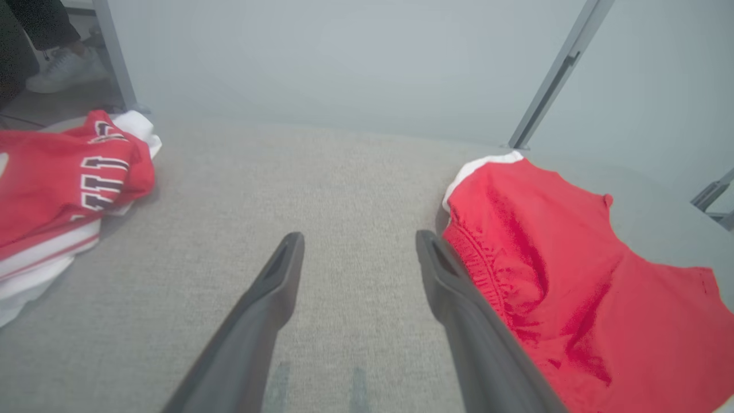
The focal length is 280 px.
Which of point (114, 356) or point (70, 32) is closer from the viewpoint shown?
point (114, 356)

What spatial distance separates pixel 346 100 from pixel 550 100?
1.728 ft

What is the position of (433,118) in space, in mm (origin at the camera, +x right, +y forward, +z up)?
(171, 708, 252)

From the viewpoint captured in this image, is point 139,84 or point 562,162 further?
point 139,84

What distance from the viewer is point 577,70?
2.185 ft

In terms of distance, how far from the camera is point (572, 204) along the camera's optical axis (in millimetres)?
331

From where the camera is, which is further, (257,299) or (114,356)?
(114,356)

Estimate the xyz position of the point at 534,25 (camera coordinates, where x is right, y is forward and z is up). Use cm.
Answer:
(36.5, 58.6, 41.6)

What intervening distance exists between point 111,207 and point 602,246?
448 mm

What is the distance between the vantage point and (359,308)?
7.78 inches

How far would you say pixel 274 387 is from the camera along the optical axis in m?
0.16

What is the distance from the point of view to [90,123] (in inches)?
8.61

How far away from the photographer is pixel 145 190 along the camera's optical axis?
8.80 inches

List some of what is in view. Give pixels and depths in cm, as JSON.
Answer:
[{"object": "garment", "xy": [573, 298], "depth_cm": 22.5}]

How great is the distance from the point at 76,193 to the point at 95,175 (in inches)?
0.70

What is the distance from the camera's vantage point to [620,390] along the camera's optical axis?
0.595 feet

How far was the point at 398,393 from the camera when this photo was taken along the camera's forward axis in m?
0.17

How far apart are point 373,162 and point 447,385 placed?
0.24 meters
